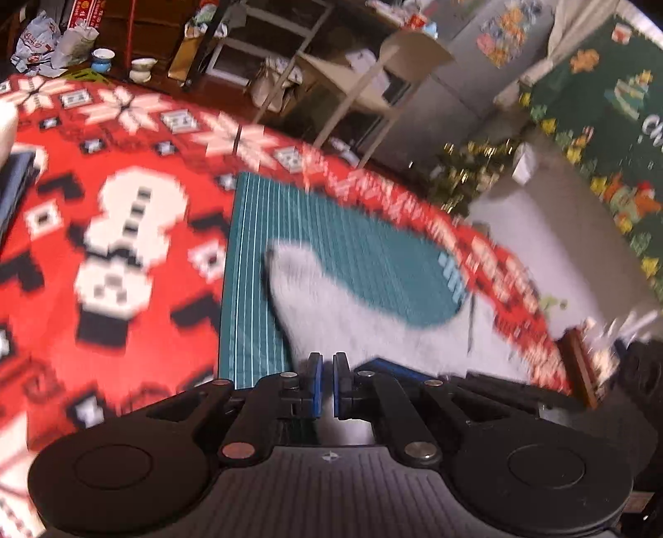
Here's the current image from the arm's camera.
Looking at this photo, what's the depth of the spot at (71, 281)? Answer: Approximately 13.1 centimetres.
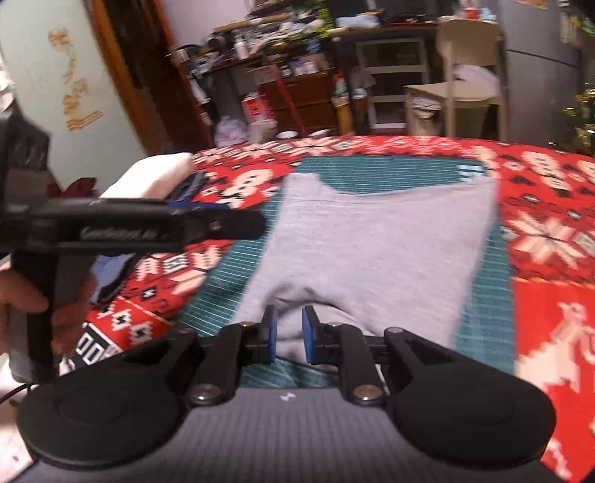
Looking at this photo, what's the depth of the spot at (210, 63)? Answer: Approximately 181.4 centimetres.
